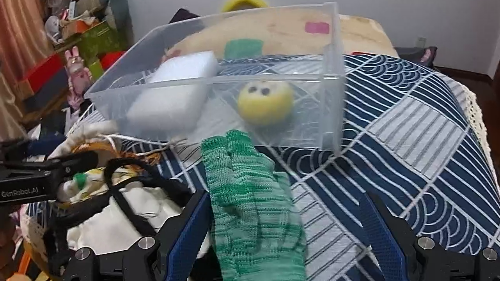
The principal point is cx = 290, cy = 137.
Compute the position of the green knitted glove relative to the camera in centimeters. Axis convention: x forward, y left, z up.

(11.0, 1.3, -4.4)

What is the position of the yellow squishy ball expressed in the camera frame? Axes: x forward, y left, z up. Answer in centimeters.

(16.5, 1.2, 2.3)

